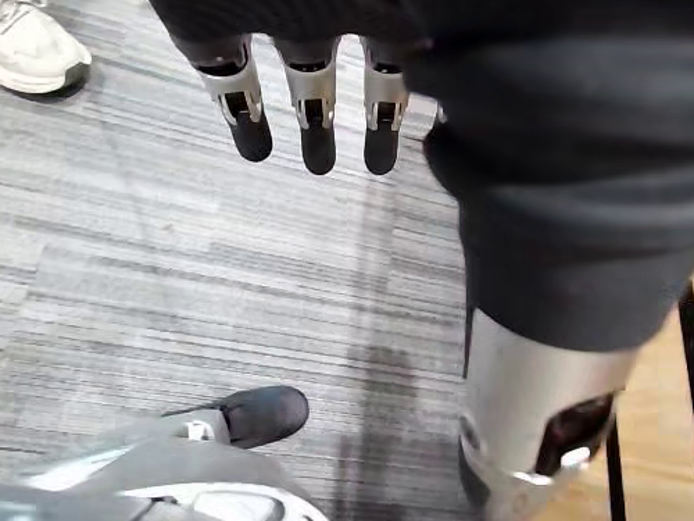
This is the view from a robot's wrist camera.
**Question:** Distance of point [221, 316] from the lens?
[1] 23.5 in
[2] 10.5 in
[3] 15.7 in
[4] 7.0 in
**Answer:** [1] 23.5 in

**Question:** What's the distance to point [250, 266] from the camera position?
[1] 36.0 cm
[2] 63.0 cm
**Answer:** [2] 63.0 cm

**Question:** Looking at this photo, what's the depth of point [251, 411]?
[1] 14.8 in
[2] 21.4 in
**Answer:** [2] 21.4 in

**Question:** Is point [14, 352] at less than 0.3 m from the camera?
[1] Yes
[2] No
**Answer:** [2] No

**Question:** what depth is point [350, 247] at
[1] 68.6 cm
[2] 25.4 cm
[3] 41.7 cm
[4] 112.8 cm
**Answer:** [1] 68.6 cm

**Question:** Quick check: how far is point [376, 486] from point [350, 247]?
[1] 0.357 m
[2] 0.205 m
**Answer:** [1] 0.357 m

